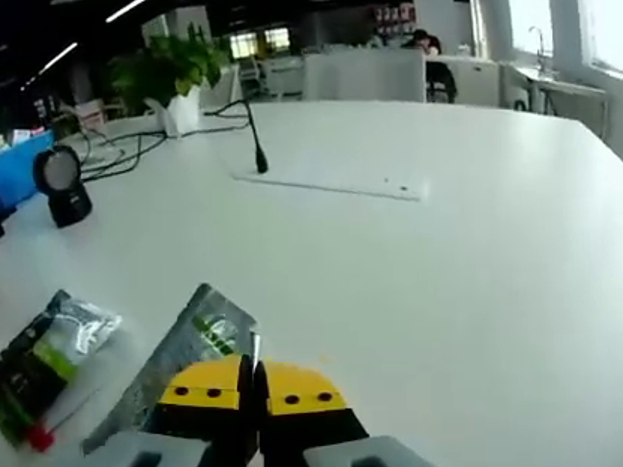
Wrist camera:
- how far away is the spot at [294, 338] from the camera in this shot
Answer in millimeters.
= 233
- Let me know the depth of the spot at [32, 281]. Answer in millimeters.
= 303
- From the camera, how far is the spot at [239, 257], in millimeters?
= 327
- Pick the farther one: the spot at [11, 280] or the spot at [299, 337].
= spot at [11, 280]
